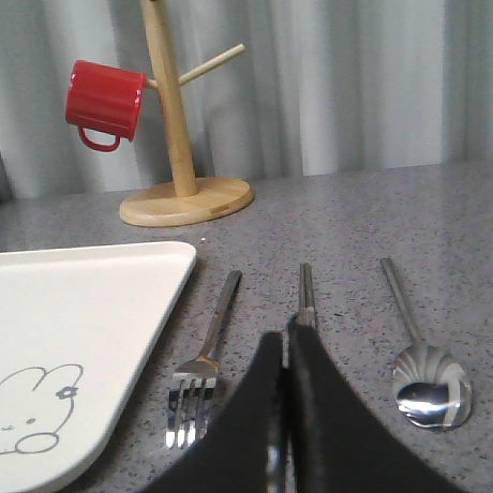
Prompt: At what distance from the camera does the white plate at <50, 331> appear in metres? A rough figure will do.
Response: 0.35 m

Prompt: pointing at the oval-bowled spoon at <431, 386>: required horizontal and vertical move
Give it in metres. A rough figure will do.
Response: right 0.07 m, down 0.09 m

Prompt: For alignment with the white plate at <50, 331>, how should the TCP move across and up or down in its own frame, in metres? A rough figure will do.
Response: left 0.16 m, down 0.12 m

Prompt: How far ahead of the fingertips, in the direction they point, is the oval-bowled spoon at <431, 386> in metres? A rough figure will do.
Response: 0.11 m

